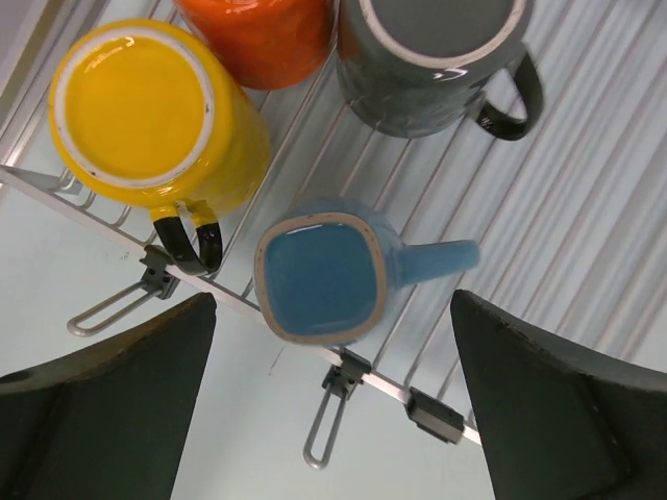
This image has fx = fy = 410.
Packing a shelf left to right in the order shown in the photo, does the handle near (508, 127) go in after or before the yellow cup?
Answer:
after
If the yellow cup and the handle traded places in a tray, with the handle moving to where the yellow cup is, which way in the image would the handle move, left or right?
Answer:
left
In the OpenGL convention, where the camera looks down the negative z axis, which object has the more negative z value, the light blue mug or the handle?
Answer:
the handle
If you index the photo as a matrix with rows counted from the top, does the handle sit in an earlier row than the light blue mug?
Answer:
yes
